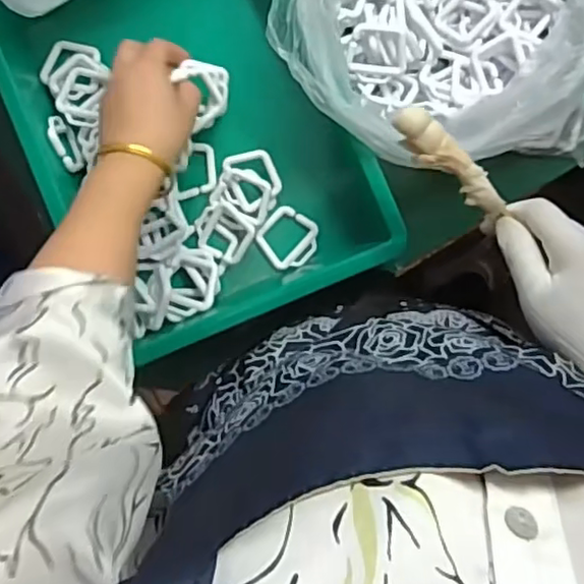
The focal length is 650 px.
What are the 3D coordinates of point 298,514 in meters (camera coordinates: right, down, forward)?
(0.003, 0.072, 0.236)

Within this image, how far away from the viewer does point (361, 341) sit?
1.307 feet

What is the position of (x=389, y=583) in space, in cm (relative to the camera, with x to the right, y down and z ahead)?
(3.0, 8.5, 21.4)

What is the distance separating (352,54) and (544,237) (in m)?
0.236

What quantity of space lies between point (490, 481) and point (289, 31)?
36.8cm

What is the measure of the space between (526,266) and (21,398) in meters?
0.313

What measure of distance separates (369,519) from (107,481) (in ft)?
0.501

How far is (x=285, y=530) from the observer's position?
0.763 ft

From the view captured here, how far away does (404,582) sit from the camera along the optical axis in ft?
0.713

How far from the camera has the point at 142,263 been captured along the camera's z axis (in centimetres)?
60.3

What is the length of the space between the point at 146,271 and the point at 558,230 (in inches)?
14.24

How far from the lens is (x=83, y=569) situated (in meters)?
0.301

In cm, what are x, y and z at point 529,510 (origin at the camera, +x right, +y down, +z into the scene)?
(8.6, 7.5, 24.7)

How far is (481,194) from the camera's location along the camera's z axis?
1.437ft

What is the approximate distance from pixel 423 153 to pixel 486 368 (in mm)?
155

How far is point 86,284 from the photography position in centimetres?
40.2

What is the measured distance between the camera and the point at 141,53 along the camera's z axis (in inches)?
20.11

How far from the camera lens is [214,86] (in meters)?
0.550
